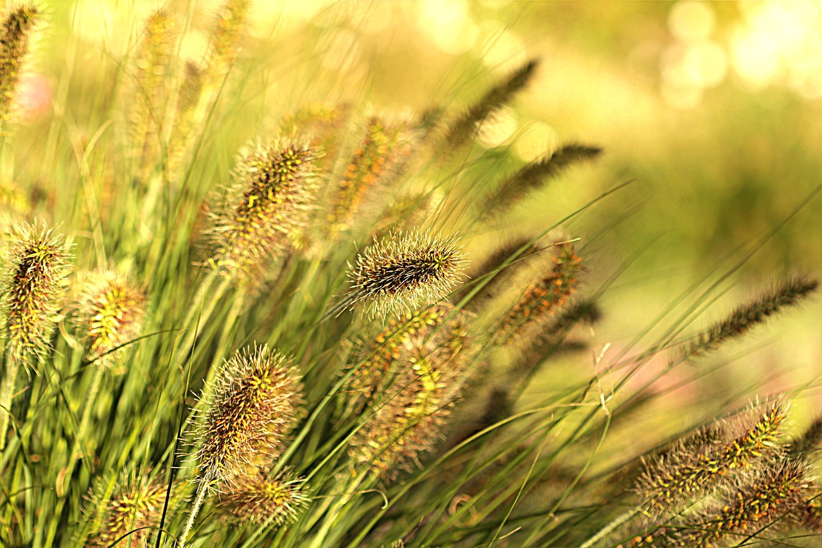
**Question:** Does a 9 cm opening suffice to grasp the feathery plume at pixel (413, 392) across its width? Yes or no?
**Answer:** Yes

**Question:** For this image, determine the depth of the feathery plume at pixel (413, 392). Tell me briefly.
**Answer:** 48.0 cm or so.

